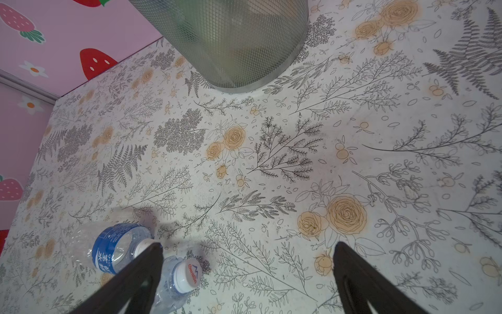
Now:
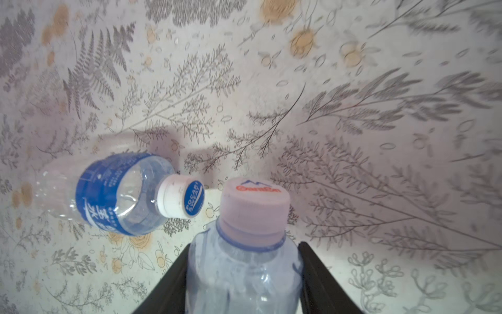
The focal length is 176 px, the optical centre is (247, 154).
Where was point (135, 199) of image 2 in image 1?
[123, 251]
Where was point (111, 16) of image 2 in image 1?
[135, 138]
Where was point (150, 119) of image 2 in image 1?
[144, 201]
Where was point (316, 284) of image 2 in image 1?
on the gripper
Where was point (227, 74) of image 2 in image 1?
[187, 181]
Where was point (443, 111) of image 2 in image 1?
[272, 213]
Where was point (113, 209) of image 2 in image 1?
[111, 255]
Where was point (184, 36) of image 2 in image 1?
[170, 157]
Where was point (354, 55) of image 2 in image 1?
[241, 181]
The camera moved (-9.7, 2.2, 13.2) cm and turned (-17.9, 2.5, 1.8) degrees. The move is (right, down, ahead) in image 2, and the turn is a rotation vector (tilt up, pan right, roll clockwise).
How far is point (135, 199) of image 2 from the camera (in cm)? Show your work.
Match in image 1: (123, 251)
Lens distortion: small, but non-square pixels can throw off triangulation
Depth ≈ 12.8 cm
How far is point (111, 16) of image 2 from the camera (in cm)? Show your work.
Match in image 1: (135, 138)
Lens distortion: small, but non-square pixels can throw off triangulation
Depth ≈ 22.3 cm
